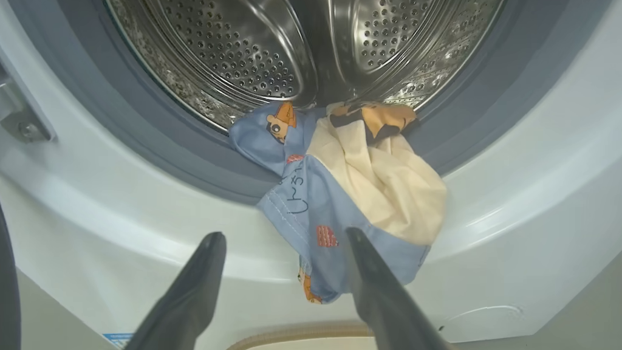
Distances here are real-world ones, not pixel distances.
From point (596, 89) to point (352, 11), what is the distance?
36.2 cm

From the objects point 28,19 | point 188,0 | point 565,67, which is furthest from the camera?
point 188,0

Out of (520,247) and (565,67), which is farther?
(520,247)

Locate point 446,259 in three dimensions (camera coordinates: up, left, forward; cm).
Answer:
(-7.6, -12.2, 27.6)

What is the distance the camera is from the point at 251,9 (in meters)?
0.456

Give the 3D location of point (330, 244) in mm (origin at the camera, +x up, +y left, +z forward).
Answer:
(-51, -14, 221)

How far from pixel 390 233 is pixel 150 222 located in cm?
19.1

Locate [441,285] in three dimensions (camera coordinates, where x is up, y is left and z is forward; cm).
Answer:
(-11.2, -13.1, 30.7)

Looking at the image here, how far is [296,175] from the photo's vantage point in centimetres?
22.5

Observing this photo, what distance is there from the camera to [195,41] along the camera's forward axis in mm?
472

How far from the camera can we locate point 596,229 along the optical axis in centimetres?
26.9

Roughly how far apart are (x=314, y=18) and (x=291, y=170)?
1.130ft

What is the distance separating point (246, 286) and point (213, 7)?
1.357 feet

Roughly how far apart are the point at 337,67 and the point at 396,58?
0.339 ft

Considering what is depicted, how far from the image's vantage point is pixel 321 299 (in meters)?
0.248

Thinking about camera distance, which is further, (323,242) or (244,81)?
(244,81)

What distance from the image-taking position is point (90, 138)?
0.618ft

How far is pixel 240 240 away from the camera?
0.874 ft

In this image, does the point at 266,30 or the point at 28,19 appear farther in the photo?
the point at 266,30

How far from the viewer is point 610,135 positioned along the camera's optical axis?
0.700 ft

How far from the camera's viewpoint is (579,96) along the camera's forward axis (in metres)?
0.202

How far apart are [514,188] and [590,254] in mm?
136

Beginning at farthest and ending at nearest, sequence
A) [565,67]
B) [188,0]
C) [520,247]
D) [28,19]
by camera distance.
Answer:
[188,0] > [520,247] > [565,67] > [28,19]
